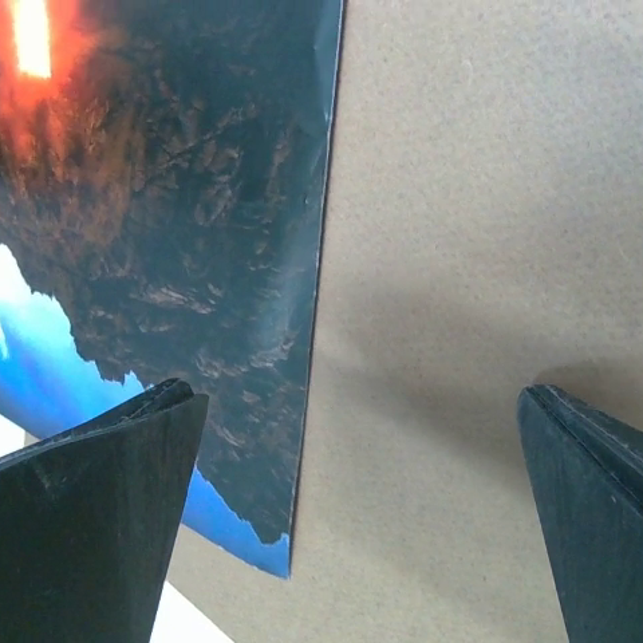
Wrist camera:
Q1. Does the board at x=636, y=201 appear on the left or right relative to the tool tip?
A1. right

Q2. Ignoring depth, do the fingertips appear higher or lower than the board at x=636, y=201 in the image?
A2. Lower.

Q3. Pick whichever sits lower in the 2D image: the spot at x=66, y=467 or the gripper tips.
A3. The spot at x=66, y=467.

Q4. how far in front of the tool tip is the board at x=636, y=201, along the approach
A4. About 2.3 centimetres.

